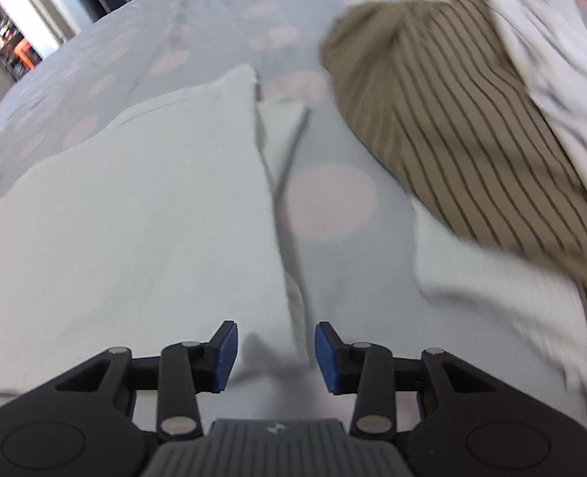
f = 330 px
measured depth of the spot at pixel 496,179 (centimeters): 17.9
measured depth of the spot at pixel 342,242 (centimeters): 21.8
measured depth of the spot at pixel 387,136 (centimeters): 23.4
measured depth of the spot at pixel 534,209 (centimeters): 15.8
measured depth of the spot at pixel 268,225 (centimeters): 23.9
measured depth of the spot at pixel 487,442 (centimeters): 4.6
